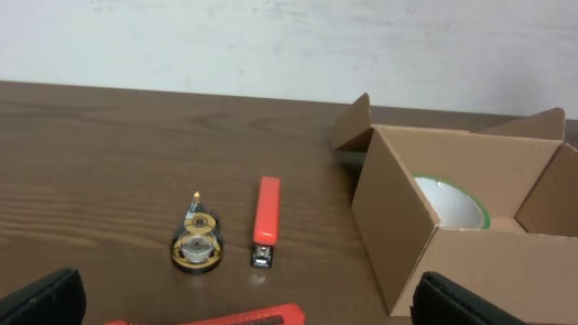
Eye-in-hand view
Along the tool axis, the box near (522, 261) sits beyond the tool tip by 0.115 m.
In the photo, the box is found to the right of the gripper.
